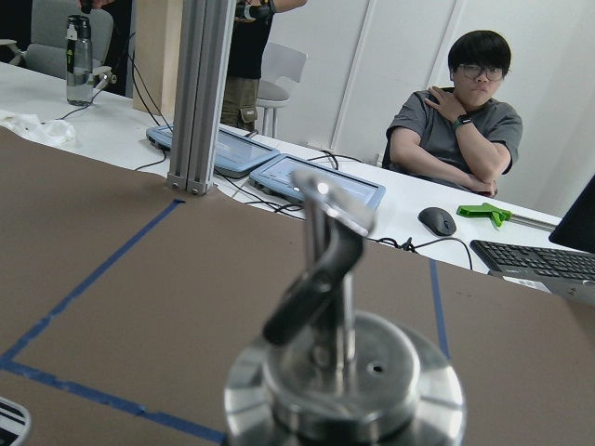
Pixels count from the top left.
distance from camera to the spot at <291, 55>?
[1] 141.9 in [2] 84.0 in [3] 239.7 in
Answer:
2
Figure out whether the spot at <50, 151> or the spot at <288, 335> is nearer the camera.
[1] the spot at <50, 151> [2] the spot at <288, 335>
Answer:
2
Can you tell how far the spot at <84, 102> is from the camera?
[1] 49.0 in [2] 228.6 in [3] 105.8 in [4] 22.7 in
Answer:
1
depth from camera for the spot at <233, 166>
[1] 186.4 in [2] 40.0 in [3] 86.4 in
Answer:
2
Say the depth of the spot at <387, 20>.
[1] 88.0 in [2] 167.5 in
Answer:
1
